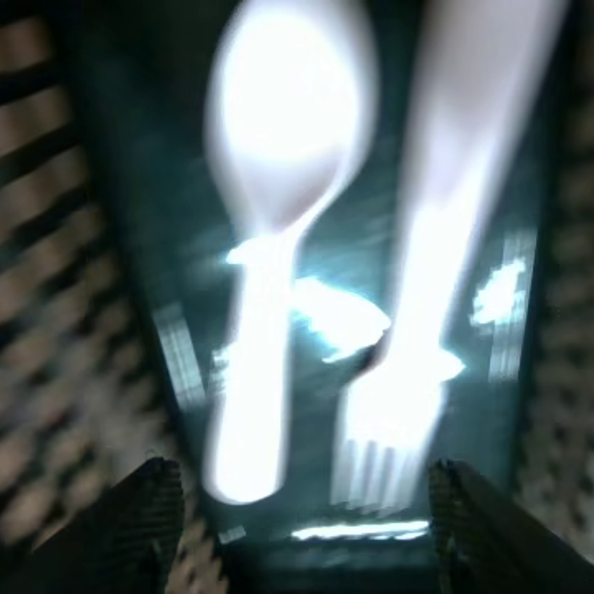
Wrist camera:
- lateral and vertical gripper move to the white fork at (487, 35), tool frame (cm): 3.8 right; 7.3 up
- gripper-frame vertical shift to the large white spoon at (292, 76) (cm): 6.5 up
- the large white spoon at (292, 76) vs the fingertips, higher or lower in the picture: higher
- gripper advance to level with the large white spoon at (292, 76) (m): 0.050
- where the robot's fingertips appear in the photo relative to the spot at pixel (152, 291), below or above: below
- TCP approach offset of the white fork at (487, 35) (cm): 4.6
